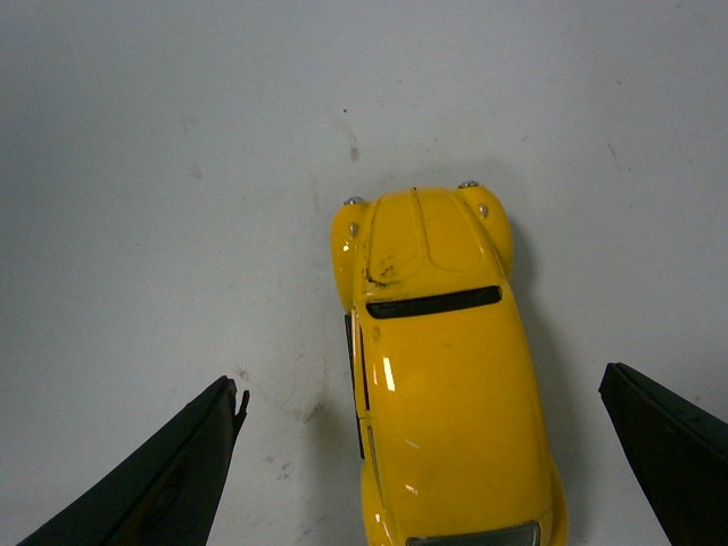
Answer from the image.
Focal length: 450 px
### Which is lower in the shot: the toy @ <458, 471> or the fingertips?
The toy @ <458, 471>

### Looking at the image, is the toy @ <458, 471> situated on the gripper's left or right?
Right

